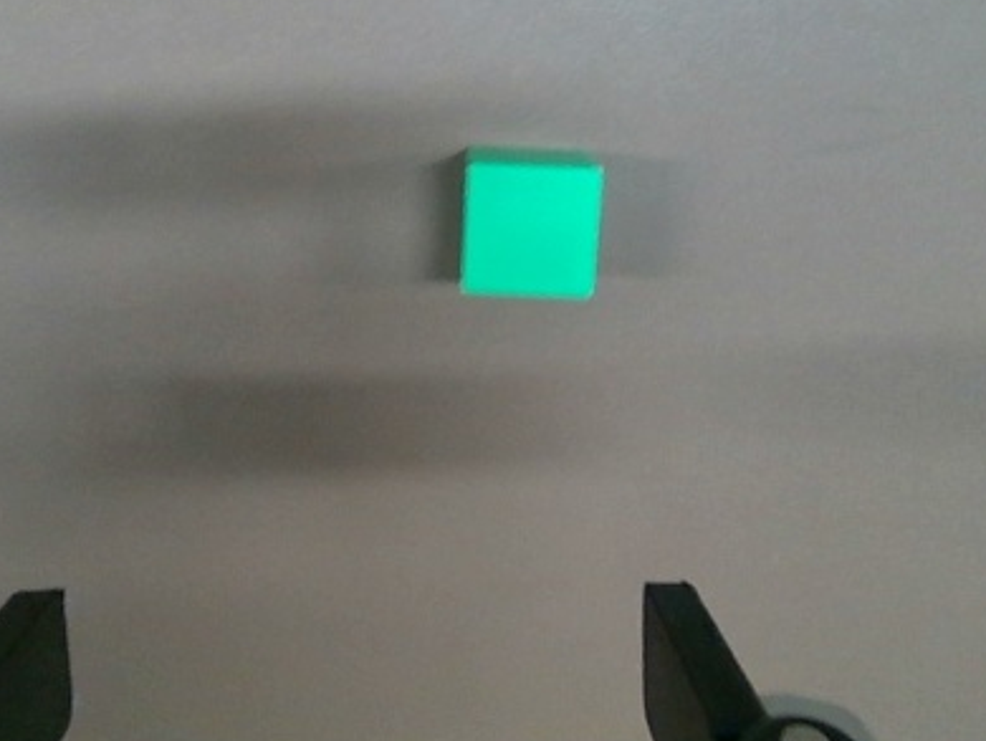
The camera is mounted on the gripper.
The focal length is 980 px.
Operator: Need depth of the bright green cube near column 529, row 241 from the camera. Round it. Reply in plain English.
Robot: Looking through the camera, the bright green cube near column 529, row 241 is about 0.27 meters away.
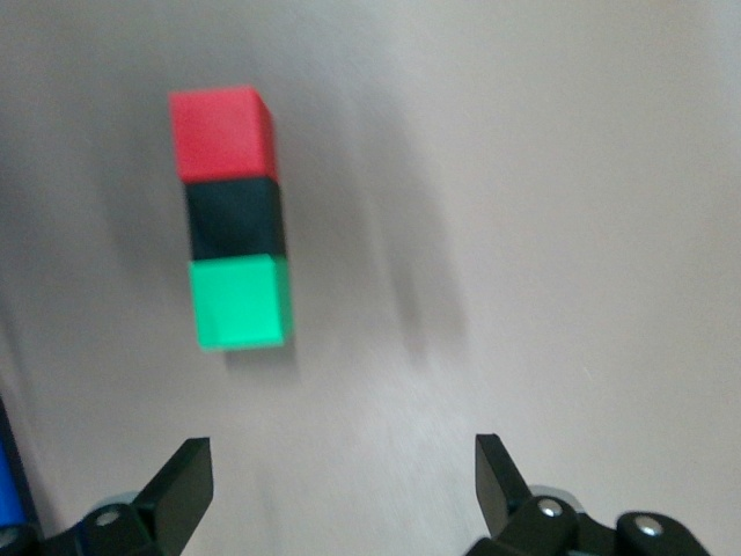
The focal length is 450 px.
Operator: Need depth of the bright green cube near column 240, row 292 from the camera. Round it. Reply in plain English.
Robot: Looking through the camera, the bright green cube near column 240, row 292 is about 0.18 meters away.
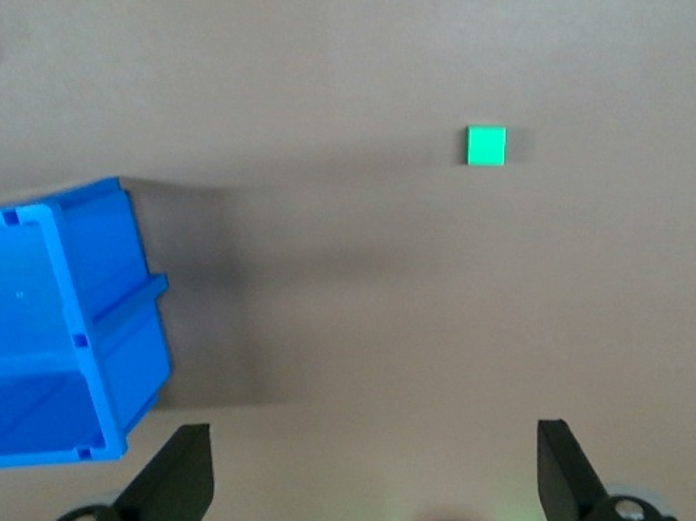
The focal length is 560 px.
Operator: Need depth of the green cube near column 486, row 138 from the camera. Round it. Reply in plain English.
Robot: Looking through the camera, the green cube near column 486, row 138 is about 0.54 meters away.
